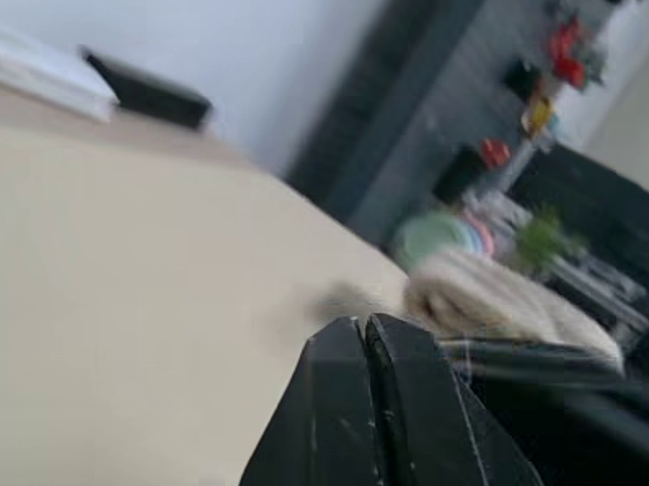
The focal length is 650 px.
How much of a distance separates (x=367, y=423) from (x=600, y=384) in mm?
56

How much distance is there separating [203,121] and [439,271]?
439 millimetres

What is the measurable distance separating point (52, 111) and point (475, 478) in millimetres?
559

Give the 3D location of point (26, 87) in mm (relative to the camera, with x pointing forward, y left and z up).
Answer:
(543, 253, 132)

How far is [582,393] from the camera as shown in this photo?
102mm

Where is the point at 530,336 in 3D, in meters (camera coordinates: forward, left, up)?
(0.420, -0.135, -0.062)

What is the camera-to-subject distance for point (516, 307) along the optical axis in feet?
1.487

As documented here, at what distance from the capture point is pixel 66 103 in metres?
0.572

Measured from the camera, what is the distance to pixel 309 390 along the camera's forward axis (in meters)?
0.072

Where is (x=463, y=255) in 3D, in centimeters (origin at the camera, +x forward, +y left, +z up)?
(51.8, -11.2, -1.1)

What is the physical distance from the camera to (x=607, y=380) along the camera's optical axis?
106mm

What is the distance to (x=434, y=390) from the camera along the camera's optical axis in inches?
2.80

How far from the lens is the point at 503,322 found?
1.396ft

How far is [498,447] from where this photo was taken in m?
0.066

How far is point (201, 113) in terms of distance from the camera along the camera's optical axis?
76.7cm

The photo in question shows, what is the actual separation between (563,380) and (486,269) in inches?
16.48

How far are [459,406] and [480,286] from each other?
1.326 ft
